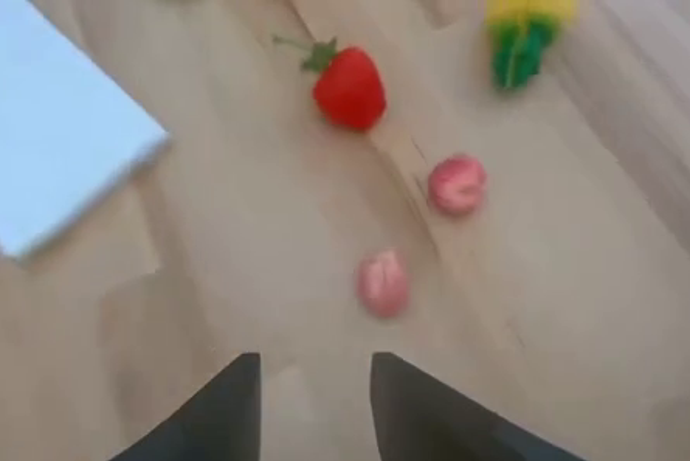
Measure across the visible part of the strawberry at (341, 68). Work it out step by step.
Real size: about 3.5 cm
Opposite edges: (313, 88), (366, 52)
Apparent size = sqrt((366 - 313)^2 + (88 - 52)^2) = 64 px
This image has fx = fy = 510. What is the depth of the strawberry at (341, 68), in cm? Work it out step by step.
Depth = focal length * real size / apparent size = 510 * 3.5 / 64 = 27.9 cm
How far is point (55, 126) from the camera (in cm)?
31.4
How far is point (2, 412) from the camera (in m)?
0.268
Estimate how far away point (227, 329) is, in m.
0.267
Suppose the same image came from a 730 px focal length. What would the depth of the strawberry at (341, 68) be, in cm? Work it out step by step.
Depth = focal length * real size / apparent size = 730 * 3.5 / 64 = 39.9 cm
